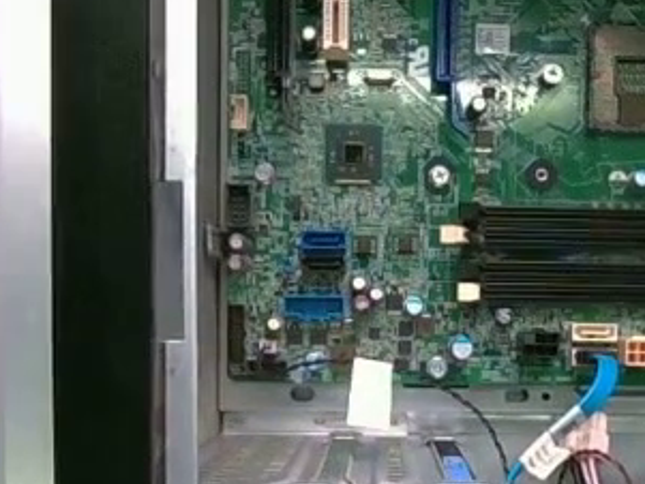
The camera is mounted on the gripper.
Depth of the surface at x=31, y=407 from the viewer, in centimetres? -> 34.7 centimetres
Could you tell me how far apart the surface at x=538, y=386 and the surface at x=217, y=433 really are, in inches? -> 4.9 inches
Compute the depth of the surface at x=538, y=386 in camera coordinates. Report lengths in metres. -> 0.320 metres
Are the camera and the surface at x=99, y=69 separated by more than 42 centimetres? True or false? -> false
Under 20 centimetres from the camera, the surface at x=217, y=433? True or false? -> false
